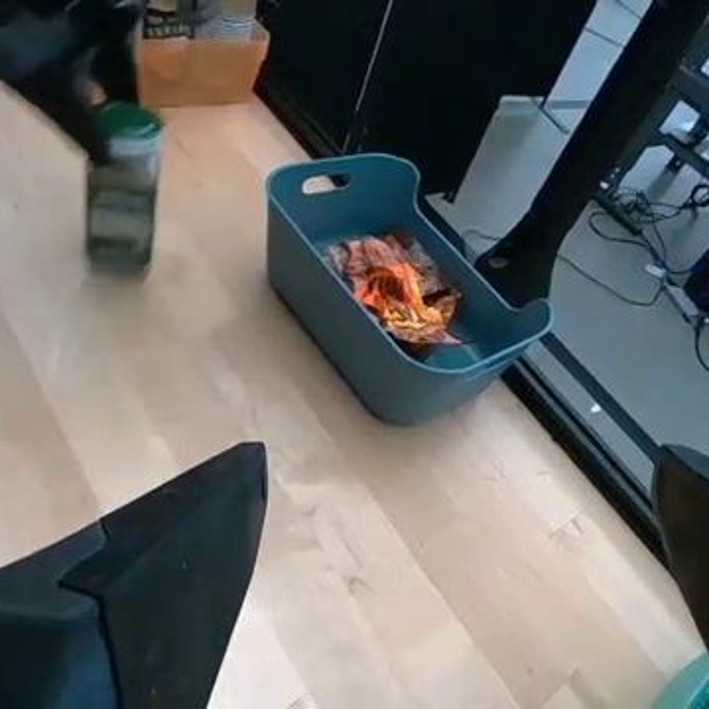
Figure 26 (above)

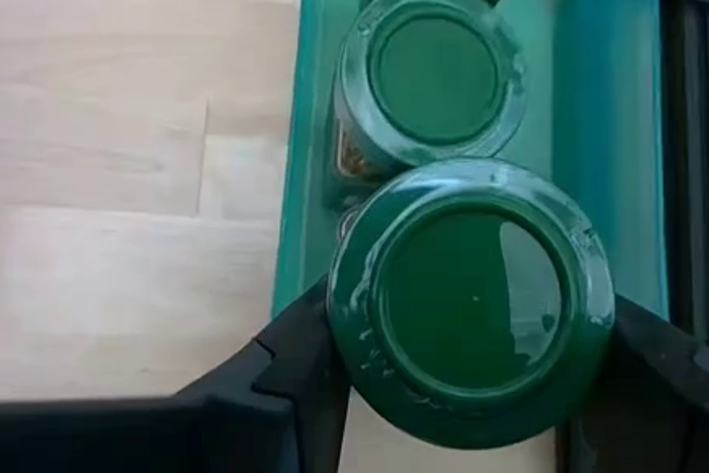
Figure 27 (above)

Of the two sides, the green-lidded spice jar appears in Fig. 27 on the right.
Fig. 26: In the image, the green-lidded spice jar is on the left.
